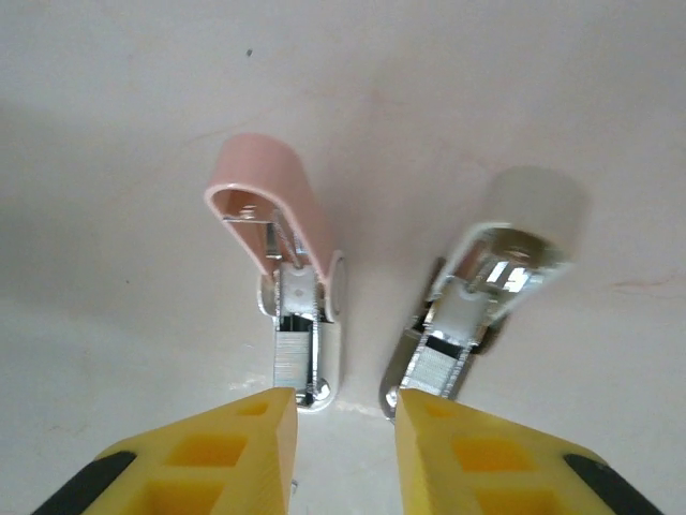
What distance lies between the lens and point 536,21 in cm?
14.2

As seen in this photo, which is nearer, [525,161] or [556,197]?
[556,197]

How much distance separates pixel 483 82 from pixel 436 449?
128mm

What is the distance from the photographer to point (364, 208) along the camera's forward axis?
0.527ft

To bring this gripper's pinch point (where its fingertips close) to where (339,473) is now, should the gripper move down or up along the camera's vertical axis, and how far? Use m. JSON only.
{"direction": "down", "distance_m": 0.056}

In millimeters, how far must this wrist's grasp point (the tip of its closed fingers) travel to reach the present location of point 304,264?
62

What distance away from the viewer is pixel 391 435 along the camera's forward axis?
0.17 m

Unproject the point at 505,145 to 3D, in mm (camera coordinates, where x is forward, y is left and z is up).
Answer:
(148, -58, 40)

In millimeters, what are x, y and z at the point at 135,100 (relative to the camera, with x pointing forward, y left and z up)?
(177, 87, 67)

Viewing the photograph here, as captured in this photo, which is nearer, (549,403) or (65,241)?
(549,403)

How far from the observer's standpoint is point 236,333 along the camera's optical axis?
17.8cm

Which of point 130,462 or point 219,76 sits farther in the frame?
point 219,76

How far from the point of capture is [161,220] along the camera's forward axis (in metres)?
0.18

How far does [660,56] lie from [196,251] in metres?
0.18

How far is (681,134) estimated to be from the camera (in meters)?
0.14

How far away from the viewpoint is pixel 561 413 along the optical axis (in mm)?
153

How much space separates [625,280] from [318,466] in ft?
0.45

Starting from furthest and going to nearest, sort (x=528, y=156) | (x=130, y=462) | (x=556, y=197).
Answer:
(x=528, y=156) → (x=556, y=197) → (x=130, y=462)

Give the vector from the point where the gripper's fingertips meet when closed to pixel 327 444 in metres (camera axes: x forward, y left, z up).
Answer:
(0.080, 0.007, -0.044)

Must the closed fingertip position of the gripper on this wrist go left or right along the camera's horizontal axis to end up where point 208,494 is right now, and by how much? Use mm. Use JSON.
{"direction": "left", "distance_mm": 20}

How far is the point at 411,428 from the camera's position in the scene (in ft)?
0.25

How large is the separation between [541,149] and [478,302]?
0.06 metres

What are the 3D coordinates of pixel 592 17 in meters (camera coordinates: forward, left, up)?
(0.138, -0.083, 0.080)

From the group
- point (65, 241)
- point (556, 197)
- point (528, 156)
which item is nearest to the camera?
point (556, 197)

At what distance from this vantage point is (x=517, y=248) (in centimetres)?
9.2

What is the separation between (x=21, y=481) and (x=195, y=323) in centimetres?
13.4

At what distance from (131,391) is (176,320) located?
43 millimetres
